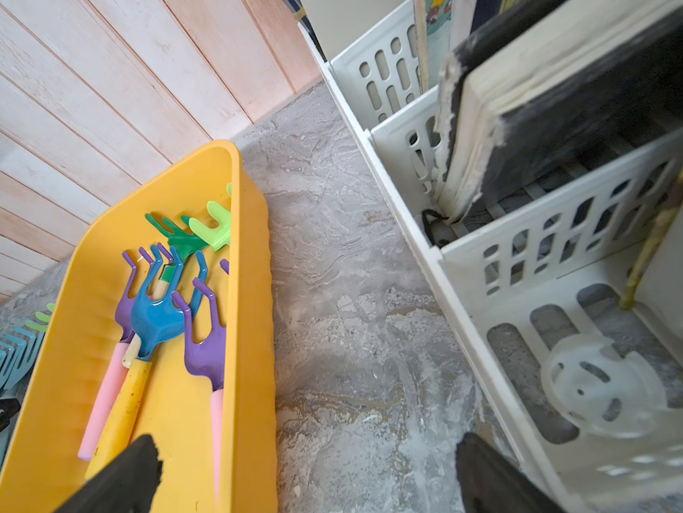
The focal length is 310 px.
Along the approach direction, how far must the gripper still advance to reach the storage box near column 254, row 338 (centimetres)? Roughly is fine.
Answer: It's 11 centimetres.
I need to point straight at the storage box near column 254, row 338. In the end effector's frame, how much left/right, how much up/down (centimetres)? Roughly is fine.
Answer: The gripper should go 4 centimetres to the left and 4 centimetres down.
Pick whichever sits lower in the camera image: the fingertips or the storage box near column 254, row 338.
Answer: The fingertips are lower in the camera image.
